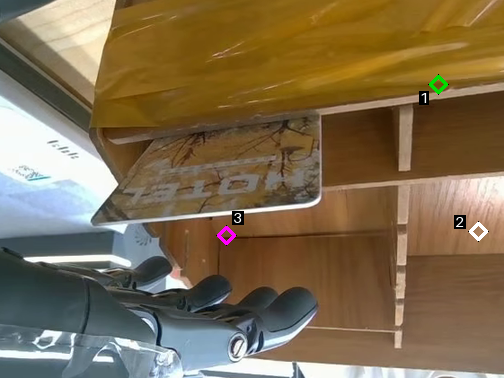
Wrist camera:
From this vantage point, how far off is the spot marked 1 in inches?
The spot marked 1 sits about 4.3 inches away.

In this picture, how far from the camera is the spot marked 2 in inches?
The camera is 8.6 inches from the spot marked 2.

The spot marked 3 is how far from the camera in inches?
It's 9.6 inches away.

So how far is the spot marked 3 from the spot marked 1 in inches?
6.3 inches

